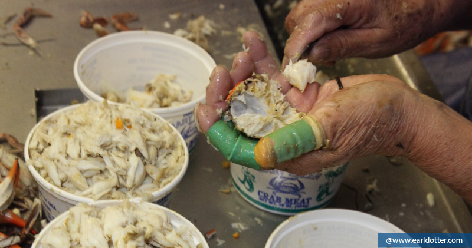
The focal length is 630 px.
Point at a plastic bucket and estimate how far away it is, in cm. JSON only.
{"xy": [69, 200], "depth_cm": 43.1}
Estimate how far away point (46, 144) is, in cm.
46.7
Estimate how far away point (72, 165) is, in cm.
44.8
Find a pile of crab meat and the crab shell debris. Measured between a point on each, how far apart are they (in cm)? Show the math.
Pile of crab meat: pixel (107, 151), depth ≈ 46.1 cm
Crab shell debris: pixel (259, 106), depth ≈ 46.5 cm
Gap across the image ≈ 11.7 cm
Depth gap = 46.5 − 46.1 = 0.4 cm
Total distance = √(gap across the image² + depth gap²) = √(11.7² + 0.4²) = 11.7 cm
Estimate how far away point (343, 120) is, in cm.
40.4
